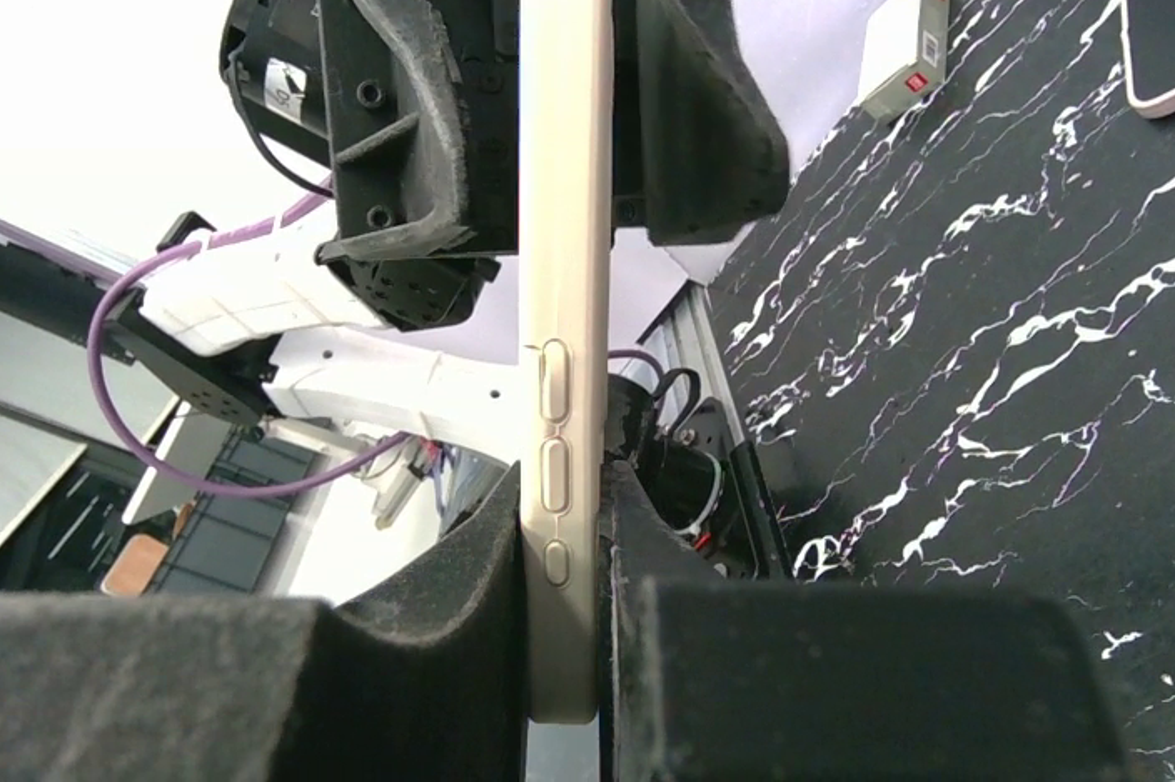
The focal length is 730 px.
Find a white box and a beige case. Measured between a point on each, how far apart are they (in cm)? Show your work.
White box: pixel (905, 40), depth ≈ 53.8 cm
Beige case: pixel (561, 566), depth ≈ 10.4 cm
Difference in the image plane ≈ 36.7 cm
Depth difference = 53.8 − 10.4 = 43.4 cm
Distance = √(difference in the image plane² + depth difference²) = √(36.7² + 43.4²) = 56.8 cm
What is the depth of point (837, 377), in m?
0.48
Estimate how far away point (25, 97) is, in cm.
65.0
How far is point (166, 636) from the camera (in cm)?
3.3
